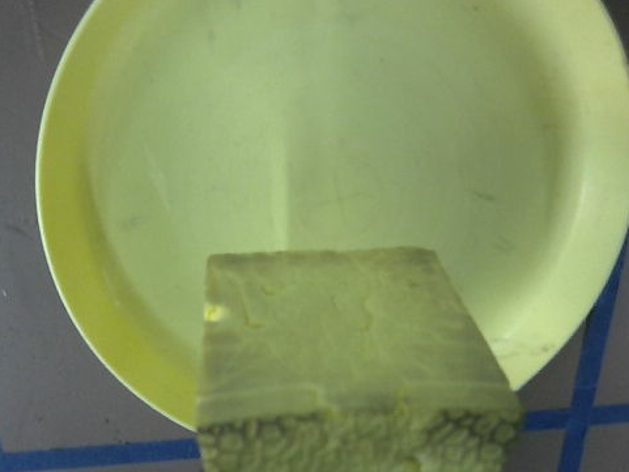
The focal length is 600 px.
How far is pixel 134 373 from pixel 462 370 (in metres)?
0.123

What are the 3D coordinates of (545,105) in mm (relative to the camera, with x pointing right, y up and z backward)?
(75, 42, -200)

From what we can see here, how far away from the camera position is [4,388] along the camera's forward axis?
21.7 centimetres

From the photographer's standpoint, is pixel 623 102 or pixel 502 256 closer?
pixel 623 102

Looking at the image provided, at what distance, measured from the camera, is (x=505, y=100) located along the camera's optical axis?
0.200m

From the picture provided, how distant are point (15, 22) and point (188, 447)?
164 millimetres

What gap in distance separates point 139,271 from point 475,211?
11.7 cm

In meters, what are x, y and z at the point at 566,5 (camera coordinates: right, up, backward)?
(0.074, 0.067, -0.181)

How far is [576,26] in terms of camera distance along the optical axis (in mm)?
185

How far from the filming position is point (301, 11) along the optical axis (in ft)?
0.596

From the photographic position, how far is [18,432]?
0.224 m

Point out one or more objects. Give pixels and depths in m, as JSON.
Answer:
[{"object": "block", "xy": [352, 396], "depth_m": 0.110}, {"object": "plate", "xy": [339, 110], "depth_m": 0.194}]

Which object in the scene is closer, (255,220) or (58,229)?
(58,229)

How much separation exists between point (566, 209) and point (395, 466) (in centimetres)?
12.8

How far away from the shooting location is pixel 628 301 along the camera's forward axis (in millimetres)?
239

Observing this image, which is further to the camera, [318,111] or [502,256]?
[502,256]

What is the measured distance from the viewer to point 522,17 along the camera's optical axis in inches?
7.37

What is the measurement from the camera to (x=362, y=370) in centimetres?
11.7
